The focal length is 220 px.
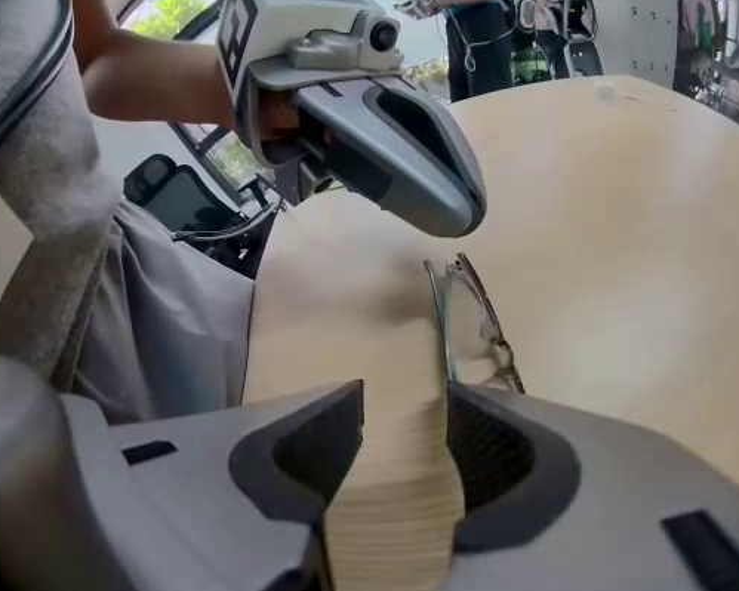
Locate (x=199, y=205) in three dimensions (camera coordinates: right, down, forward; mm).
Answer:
(-970, -477, 1068)

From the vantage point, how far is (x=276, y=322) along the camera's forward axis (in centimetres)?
23.4

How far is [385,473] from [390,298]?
124 mm

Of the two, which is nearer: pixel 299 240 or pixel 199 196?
pixel 299 240

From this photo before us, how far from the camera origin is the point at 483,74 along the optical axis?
70.1 cm

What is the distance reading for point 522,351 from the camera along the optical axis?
11.7 centimetres

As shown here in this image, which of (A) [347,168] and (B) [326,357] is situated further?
(B) [326,357]

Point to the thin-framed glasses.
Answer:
(474, 322)

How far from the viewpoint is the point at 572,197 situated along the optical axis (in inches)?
5.64

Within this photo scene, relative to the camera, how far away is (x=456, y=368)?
13.2 cm

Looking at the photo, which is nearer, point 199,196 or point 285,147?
point 285,147

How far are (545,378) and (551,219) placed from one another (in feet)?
0.433

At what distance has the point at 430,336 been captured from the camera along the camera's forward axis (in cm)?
15.1

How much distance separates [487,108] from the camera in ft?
0.932

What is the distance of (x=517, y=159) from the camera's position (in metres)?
0.197

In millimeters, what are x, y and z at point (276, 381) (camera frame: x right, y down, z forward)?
(-86, 79, 198)

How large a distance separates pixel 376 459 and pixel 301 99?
205 millimetres

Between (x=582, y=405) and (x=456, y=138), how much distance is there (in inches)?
6.59
